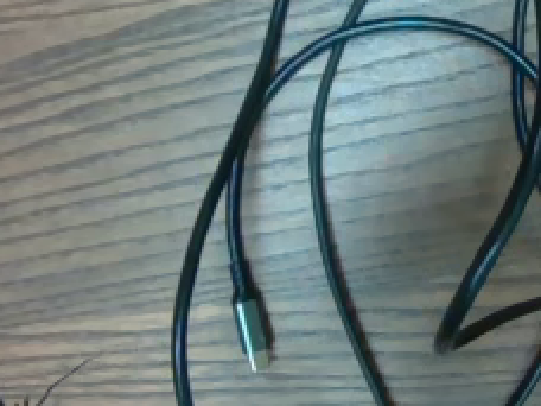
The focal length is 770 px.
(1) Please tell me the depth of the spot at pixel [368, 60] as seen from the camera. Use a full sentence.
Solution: The depth of the spot at pixel [368, 60] is 29.5 centimetres.
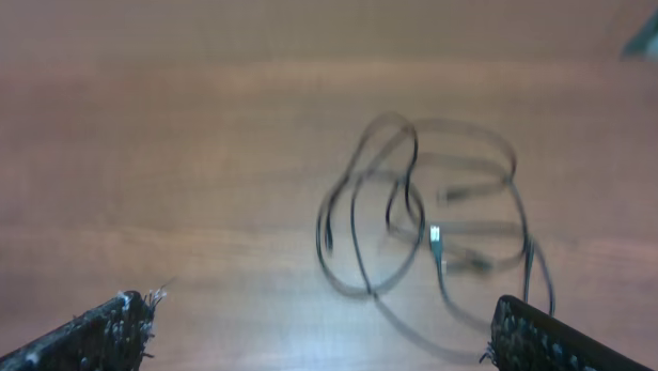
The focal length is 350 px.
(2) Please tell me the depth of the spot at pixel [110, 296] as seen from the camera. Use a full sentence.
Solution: The depth of the spot at pixel [110, 296] is 48.2 centimetres.
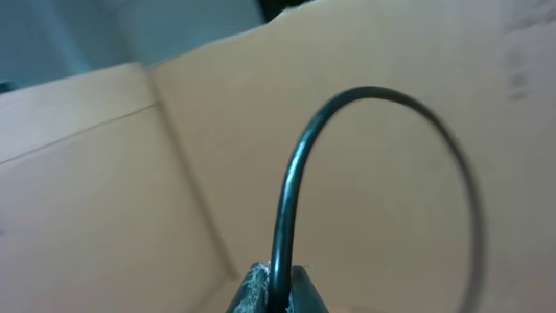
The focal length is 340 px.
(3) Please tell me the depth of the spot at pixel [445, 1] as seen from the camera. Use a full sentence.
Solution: The depth of the spot at pixel [445, 1] is 48.8 centimetres.
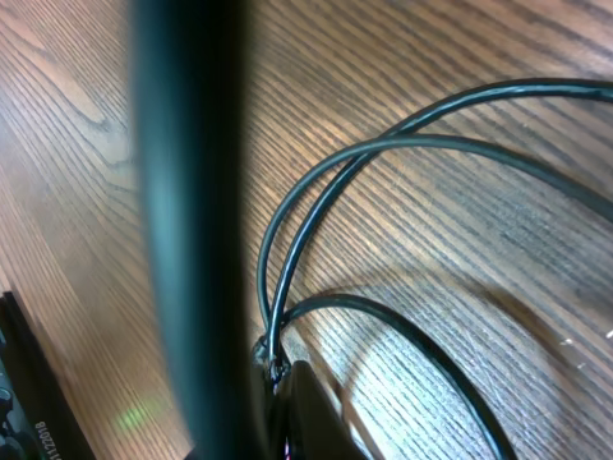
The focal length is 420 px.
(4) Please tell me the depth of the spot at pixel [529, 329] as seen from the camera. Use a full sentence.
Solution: The depth of the spot at pixel [529, 329] is 12.2 centimetres.
